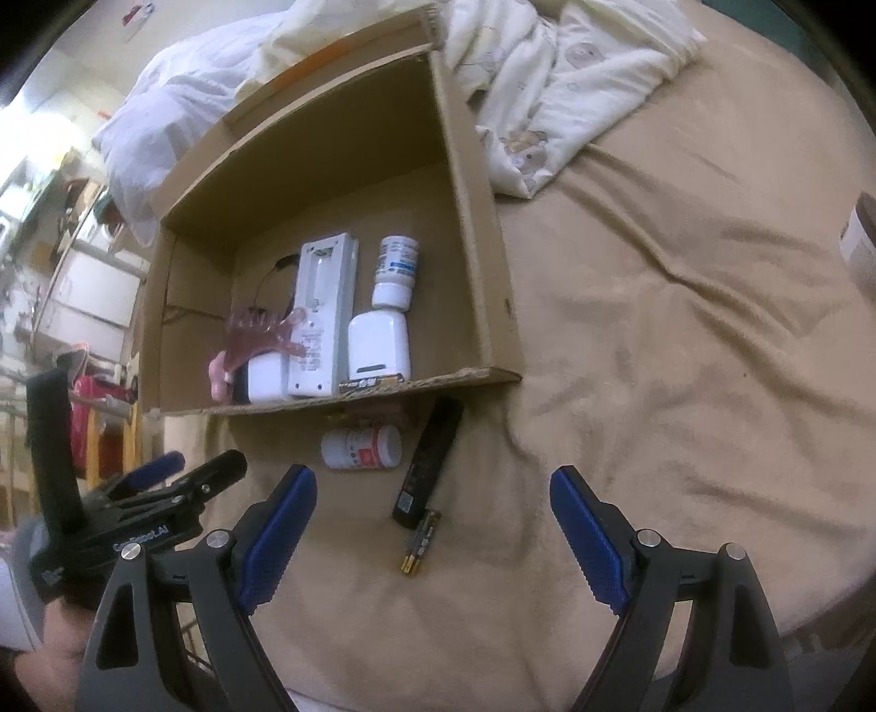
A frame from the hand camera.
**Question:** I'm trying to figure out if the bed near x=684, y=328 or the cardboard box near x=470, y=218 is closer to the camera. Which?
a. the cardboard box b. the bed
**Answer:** a

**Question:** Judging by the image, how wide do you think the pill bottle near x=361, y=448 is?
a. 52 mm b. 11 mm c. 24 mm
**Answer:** c

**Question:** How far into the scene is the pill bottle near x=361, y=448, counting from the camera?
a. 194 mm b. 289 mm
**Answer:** a

